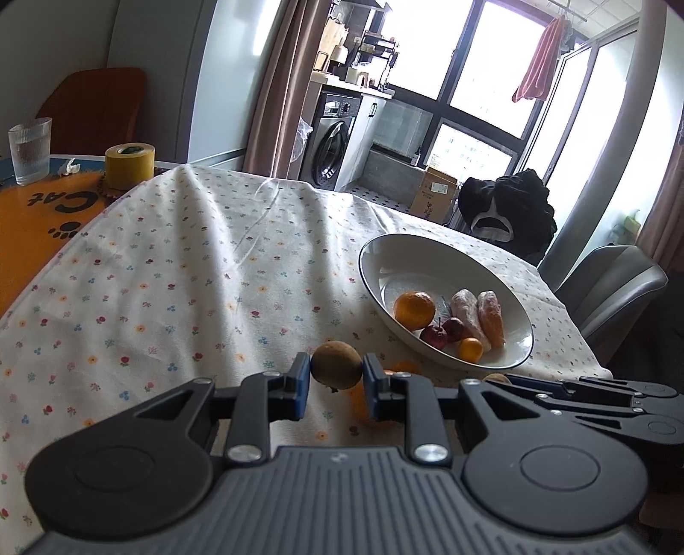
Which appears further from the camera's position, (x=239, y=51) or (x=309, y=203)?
(x=239, y=51)

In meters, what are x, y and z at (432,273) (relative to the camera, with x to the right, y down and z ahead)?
(0.116, -0.014, 0.377)

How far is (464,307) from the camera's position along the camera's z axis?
313 mm

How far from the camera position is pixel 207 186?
1.402 ft

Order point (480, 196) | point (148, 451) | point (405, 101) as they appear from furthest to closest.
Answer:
1. point (405, 101)
2. point (480, 196)
3. point (148, 451)

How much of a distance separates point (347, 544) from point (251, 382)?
0.210 ft

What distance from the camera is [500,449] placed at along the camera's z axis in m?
0.06

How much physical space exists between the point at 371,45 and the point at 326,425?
295.1cm

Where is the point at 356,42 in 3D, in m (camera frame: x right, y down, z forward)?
(0.170, -2.117, 2.184)

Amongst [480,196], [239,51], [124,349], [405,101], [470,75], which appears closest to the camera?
[124,349]

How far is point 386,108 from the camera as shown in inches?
100.15

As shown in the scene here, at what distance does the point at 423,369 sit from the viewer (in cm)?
26.5

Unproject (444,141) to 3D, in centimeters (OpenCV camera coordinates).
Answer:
(96.5, -129.5, 254.8)

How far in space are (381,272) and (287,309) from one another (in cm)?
11.4

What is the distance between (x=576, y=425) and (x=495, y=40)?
301.6 centimetres

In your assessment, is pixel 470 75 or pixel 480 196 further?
pixel 470 75

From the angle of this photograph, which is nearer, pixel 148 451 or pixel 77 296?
pixel 148 451

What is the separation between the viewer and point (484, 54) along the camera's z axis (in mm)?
1938

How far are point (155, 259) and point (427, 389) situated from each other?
282 mm

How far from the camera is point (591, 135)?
3.704 feet

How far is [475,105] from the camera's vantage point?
7.336ft

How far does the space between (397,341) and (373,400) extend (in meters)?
0.19

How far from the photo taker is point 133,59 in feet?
2.26
